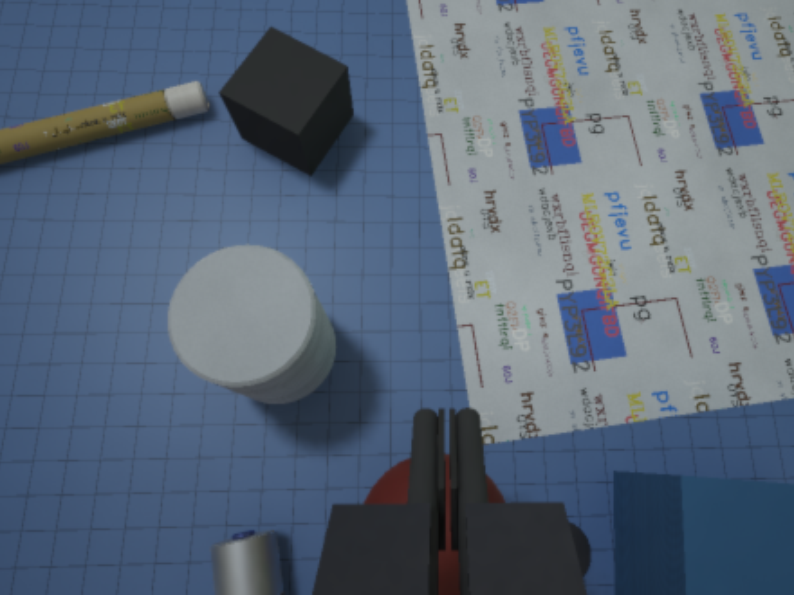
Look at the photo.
the cylinder at [251, 325] forward offset from the gripper tips along the gripper's pointing direction - 3.3 cm.
left/right shift for the pen at [33, 137] - Left 14.0 cm.
in-plane offset from the gripper axis to the cube at [289, 100] - Left 5.0 cm and up 5.4 cm.
fingertip closer (the block at [755, 538] or the sheet of paper at [717, 170]) - The block.
the surface at [293, 219] fingertip range - 11.9 cm.
